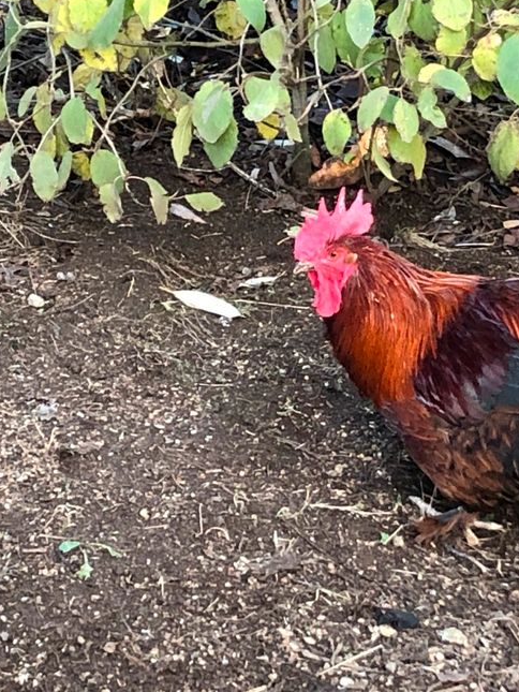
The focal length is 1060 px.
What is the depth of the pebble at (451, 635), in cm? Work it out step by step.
Opposite edges: (437, 633), (468, 639)
Actual span ~ 8.0 cm
Span in the image = sqrt((468 - 437)**2 + (639 - 633)**2) = 32 px
Depth = focal length * actual span / span in the image = 1060 * 8.0 / 32 = 265.0 cm
